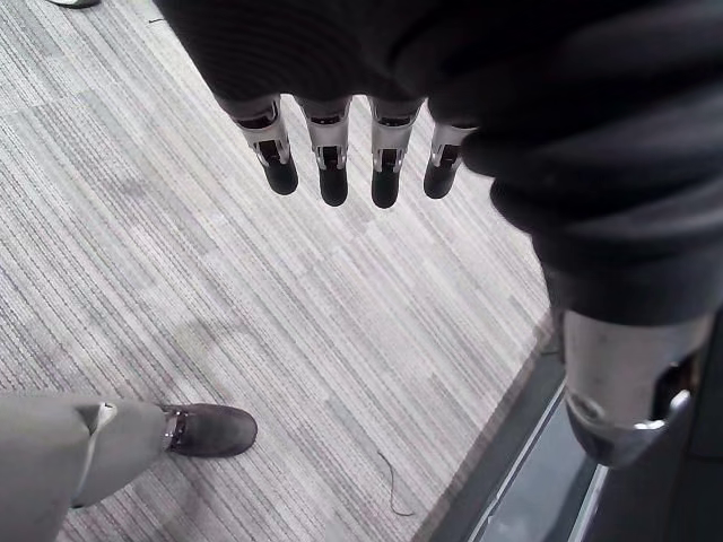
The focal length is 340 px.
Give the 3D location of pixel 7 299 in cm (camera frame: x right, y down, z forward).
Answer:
(-47.1, 2.5, 43.9)

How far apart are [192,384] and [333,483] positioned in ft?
0.850

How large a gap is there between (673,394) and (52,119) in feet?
2.505

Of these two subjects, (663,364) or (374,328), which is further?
(374,328)

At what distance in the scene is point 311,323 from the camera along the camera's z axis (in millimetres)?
585

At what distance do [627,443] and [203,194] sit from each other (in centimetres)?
63.0

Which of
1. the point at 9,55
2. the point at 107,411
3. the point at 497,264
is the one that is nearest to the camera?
the point at 107,411

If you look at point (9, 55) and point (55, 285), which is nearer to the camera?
point (55, 285)

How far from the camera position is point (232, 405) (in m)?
0.505

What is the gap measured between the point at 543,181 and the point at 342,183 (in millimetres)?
127

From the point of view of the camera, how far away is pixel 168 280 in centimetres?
52.0

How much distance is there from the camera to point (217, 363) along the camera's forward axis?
20.20 inches

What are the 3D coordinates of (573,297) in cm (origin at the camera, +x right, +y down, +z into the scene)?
(4.2, 0.4, 7.2)

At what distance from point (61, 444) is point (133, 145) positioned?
20.32 inches

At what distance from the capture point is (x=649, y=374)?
2.84 inches

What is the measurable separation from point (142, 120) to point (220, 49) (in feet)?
2.133

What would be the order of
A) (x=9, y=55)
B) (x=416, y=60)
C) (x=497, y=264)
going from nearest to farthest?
(x=416, y=60) < (x=9, y=55) < (x=497, y=264)

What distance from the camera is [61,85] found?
541mm

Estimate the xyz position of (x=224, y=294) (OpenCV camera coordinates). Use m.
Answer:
(-0.234, 0.021, 0.543)

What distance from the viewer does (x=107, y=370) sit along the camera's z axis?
0.460 metres

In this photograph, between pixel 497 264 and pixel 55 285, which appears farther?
pixel 497 264

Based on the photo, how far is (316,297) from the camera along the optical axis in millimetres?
603

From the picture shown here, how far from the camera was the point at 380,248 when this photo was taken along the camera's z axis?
68.7 cm
